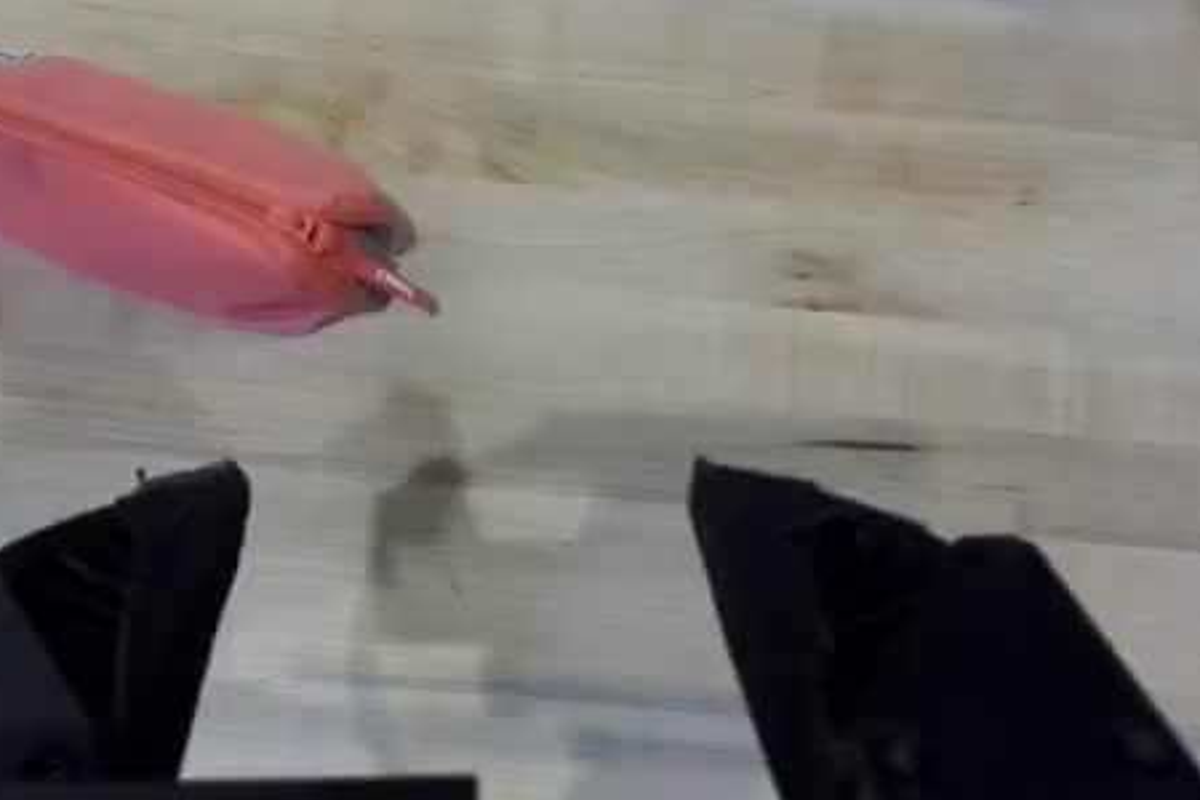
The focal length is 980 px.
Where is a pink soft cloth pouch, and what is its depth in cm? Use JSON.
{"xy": [116, 174], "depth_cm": 34.9}
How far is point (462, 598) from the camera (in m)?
0.425
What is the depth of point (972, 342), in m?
0.431
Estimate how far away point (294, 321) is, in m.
0.409
